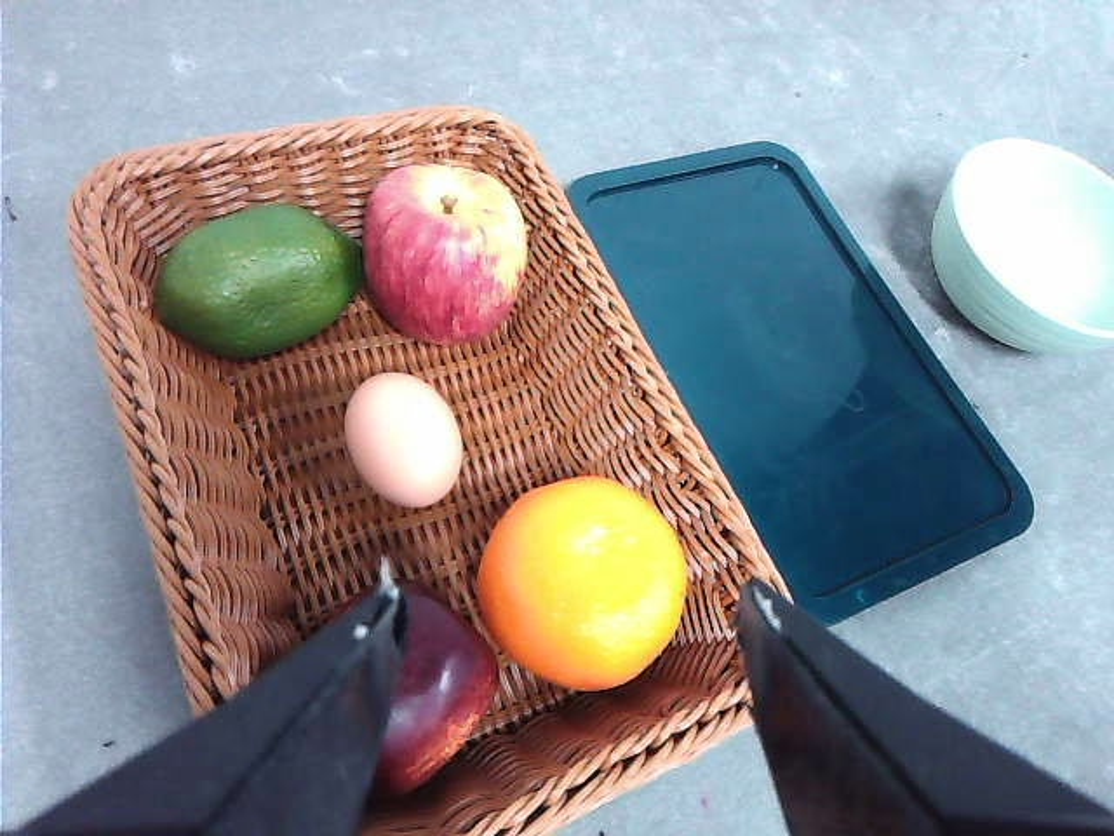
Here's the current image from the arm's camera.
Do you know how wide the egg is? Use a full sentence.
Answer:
The true width of the egg is 5.4 cm.
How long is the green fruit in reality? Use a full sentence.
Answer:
Lengthwise, the green fruit comes in at around 8.4 cm.
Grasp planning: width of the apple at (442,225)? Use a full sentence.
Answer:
To fit around the apple at (442,225), the fingers should spread 6.8 cm.
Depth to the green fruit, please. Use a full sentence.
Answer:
In camera coordinates, the green fruit has a depth of 31.4 cm.
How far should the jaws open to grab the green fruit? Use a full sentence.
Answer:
The green fruit has a width of 5.6 cm.
